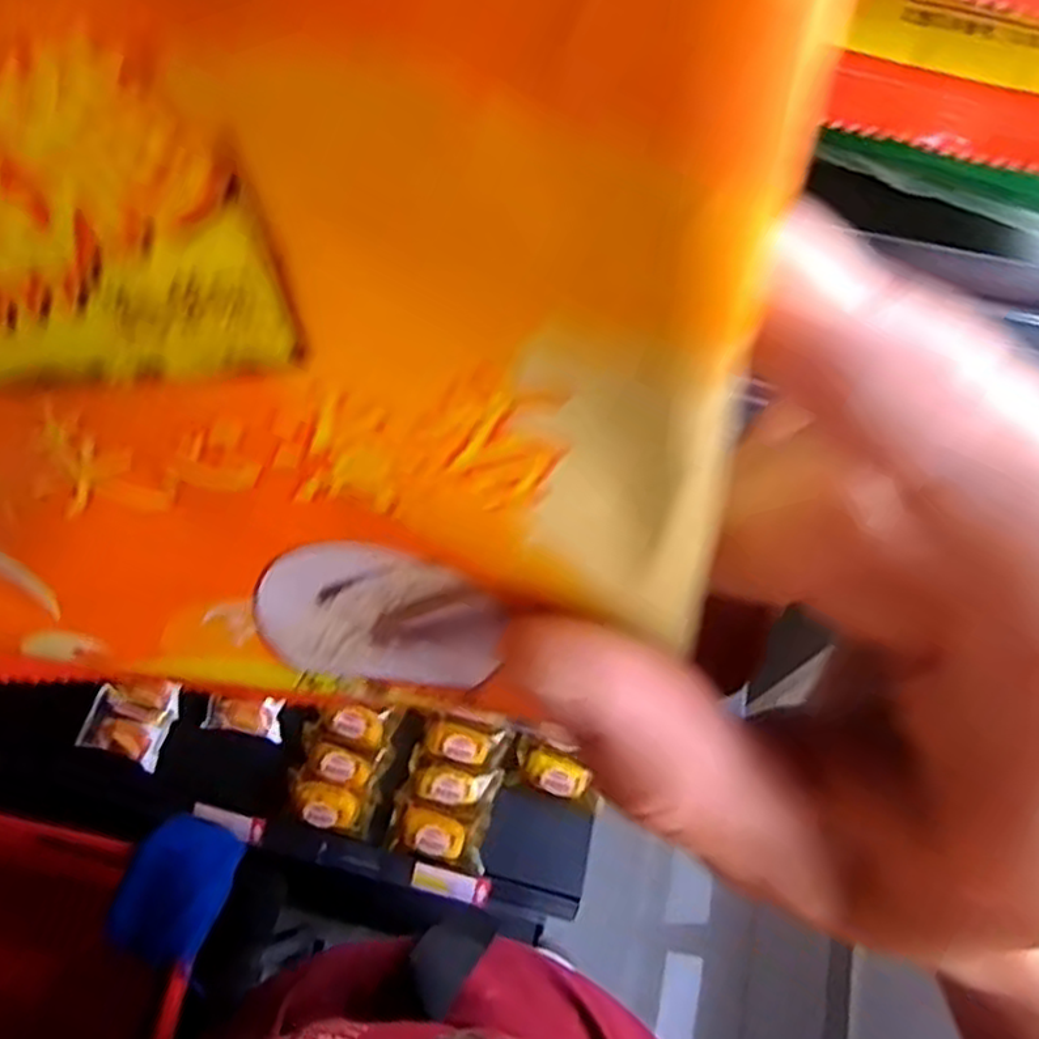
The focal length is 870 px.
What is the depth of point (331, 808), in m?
1.05
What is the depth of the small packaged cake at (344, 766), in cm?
108.6
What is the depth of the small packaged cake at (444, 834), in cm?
106.2
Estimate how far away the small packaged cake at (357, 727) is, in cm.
110.4
